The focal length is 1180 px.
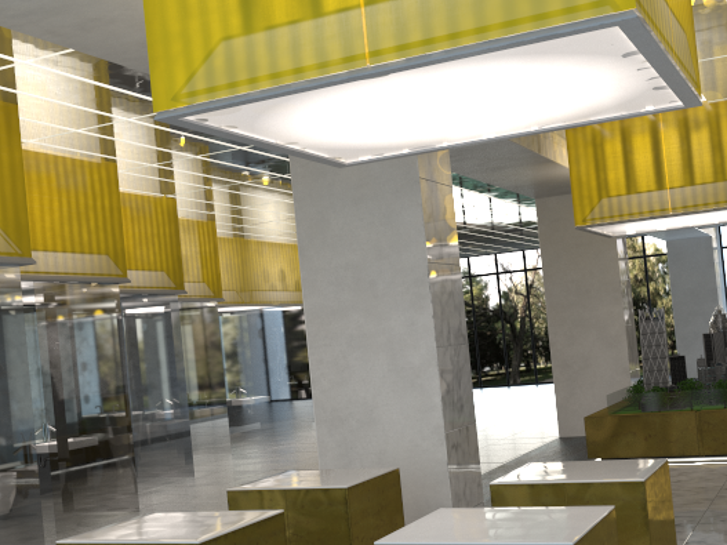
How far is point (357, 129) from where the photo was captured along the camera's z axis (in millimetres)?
9379

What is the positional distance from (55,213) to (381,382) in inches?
251

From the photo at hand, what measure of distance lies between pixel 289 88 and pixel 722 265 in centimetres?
4581

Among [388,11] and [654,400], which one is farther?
[654,400]

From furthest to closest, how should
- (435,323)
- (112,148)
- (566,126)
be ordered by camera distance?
(112,148) → (435,323) → (566,126)

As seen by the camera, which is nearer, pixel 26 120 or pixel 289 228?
pixel 26 120

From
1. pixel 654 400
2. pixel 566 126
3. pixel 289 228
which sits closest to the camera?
pixel 566 126

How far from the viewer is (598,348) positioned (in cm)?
2731

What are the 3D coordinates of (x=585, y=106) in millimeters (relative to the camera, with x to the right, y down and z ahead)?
(1657, -1262, 9661)

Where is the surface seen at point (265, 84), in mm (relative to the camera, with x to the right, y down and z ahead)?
(-637, -1205, 7665)

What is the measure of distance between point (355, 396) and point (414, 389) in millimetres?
745

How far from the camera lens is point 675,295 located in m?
48.7

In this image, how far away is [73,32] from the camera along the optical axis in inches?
391

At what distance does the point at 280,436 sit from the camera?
1340 inches

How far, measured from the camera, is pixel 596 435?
21.7m

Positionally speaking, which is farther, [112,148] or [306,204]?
[112,148]

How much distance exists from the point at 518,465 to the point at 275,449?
9.07m

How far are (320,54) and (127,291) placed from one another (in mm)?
15553

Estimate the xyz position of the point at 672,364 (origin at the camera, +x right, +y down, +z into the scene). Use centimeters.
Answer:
(597, 187, 2495)

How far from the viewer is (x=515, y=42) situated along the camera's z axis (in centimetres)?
713

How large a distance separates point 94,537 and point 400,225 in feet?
21.4

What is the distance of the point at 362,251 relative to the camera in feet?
47.6

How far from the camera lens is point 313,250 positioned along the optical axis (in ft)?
48.3
